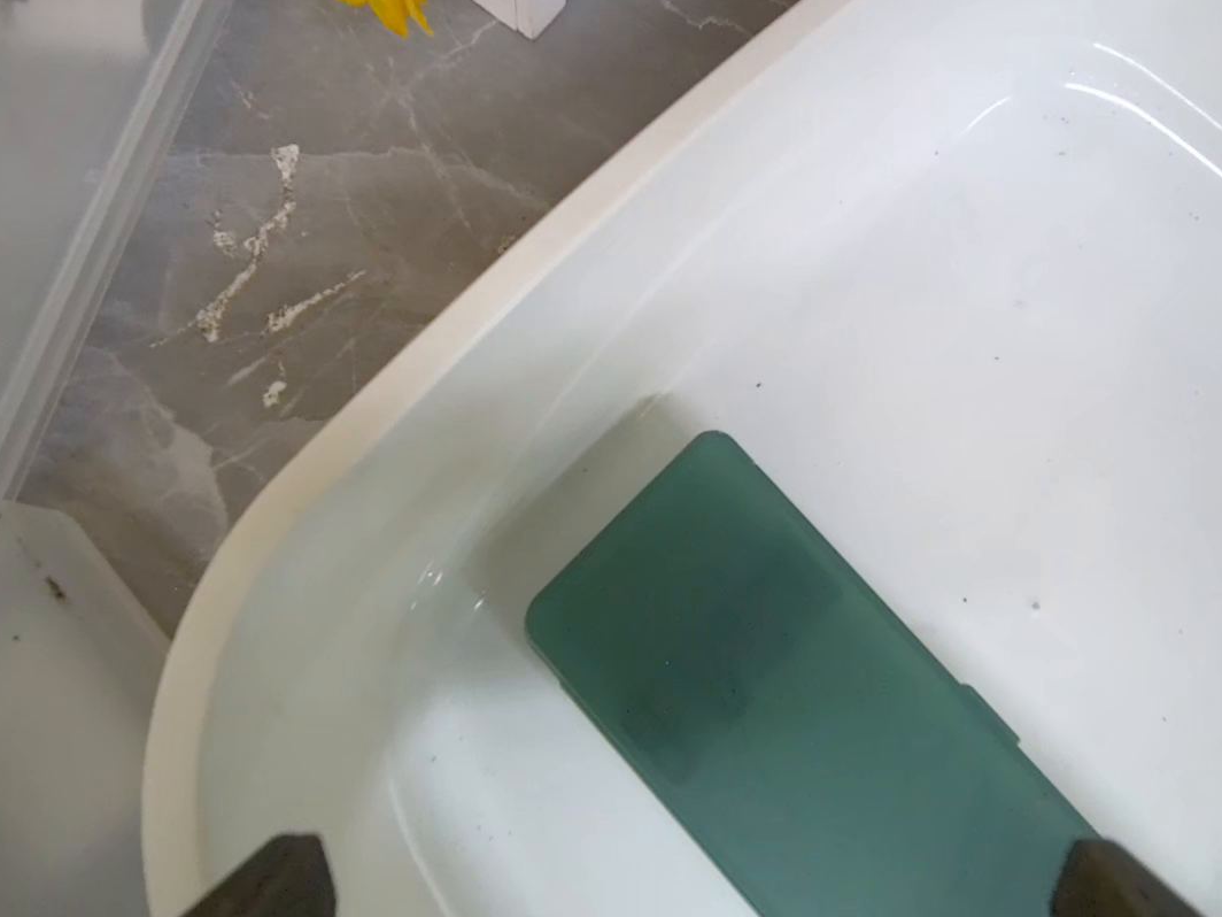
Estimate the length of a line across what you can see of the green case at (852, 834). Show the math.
Actual size ~ 7.3 cm
Endpoints: (759, 915), (994, 714)
Apparent size = sqrt((994 - 759)**2 + (915 - 714)**2) = 309 px
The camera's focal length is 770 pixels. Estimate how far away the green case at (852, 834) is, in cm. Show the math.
Depth = focal length * actual size / apparent size = 770 * 7.3 / 309 = 18.2 cm
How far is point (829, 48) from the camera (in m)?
0.167
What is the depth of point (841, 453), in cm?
22.7
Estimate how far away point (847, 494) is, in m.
0.224
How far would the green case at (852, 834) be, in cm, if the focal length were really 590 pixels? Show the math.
Depth = focal length * actual size / apparent size = 590 * 7.3 / 309 = 13.9 cm
